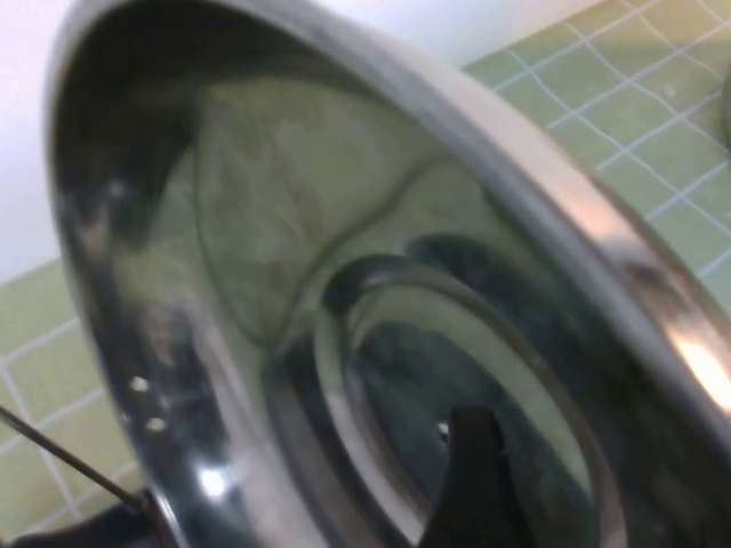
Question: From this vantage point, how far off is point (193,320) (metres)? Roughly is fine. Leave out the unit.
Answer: 0.21

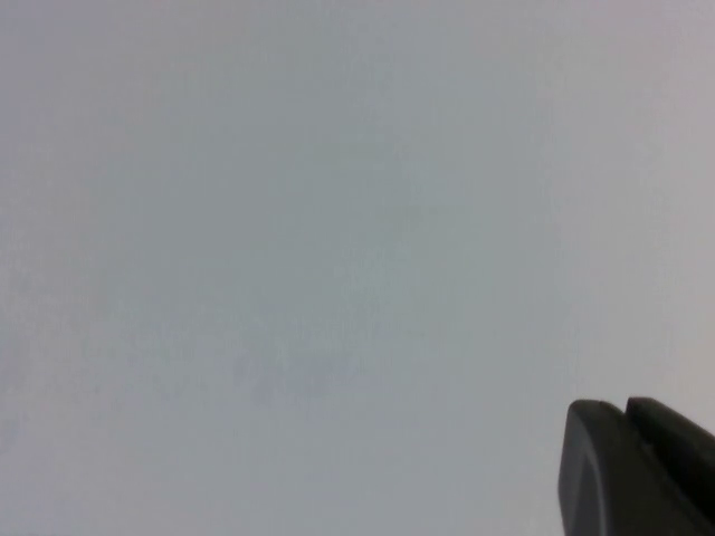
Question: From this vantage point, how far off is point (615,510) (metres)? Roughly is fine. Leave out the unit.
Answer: 0.08

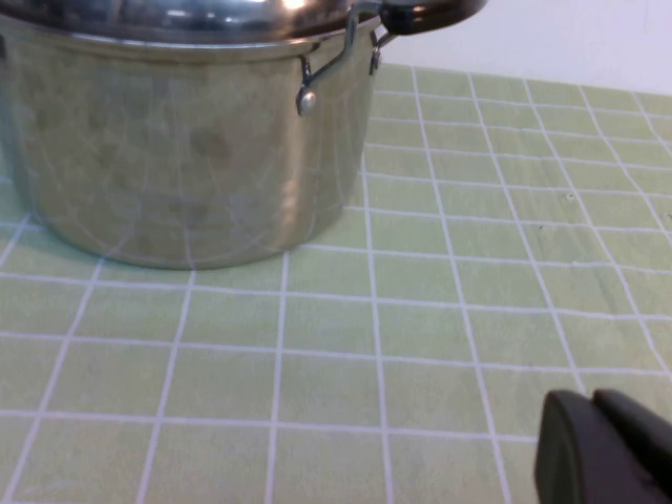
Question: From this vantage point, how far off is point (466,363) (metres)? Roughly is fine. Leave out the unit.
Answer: 0.31

